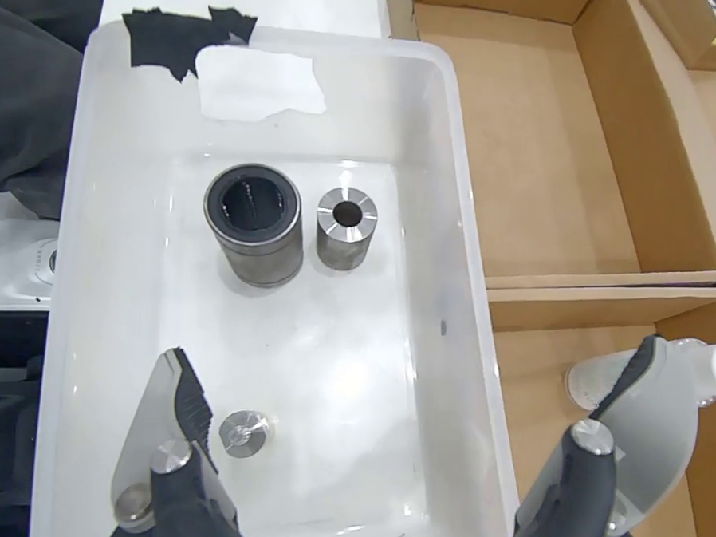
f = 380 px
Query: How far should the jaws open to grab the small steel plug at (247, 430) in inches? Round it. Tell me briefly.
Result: Roughly 1 inch.
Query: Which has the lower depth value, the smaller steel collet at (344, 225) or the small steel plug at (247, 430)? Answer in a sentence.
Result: The small steel plug is nearer.
